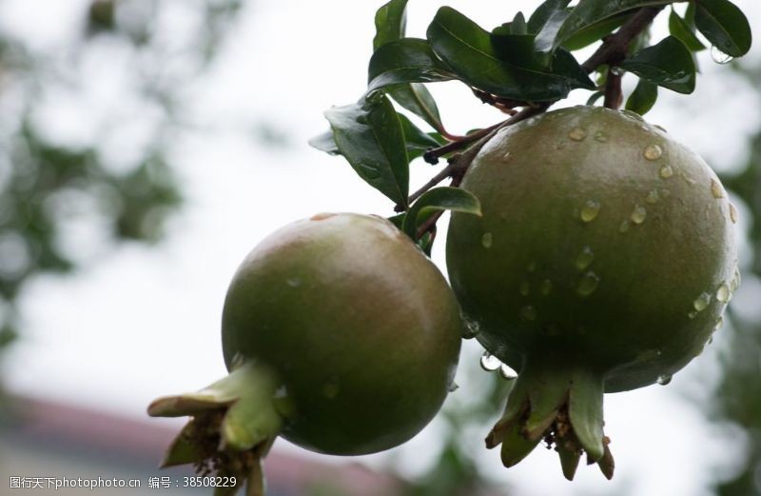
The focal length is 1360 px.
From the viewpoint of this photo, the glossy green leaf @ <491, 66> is 34.8 centimetres away.
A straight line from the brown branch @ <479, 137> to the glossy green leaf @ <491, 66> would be 2.9 centimetres long.
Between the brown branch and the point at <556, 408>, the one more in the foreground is the point at <556, 408>.
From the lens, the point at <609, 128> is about 32.6 centimetres away.
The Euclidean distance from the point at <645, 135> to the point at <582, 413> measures 6.8 centimetres.
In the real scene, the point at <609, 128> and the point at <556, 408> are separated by 6.8 centimetres, point to point.
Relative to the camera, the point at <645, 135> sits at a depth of 32.7 centimetres.
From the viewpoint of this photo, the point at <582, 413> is 32.1 centimetres away.
